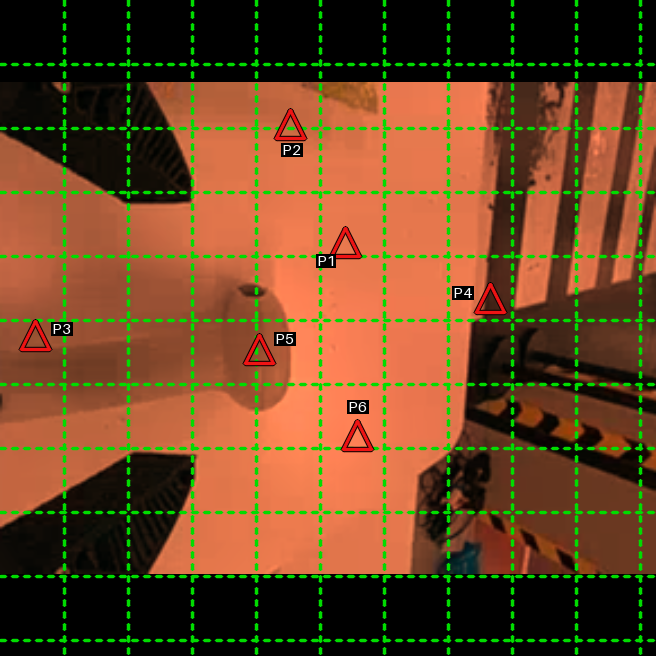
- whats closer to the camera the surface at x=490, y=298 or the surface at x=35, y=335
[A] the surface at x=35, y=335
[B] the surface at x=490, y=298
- A
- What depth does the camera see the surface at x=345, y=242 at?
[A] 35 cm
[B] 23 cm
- A
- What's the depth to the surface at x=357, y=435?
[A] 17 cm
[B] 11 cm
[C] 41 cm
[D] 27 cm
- C
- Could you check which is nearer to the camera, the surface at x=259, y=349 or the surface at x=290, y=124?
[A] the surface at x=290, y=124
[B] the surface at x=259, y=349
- B
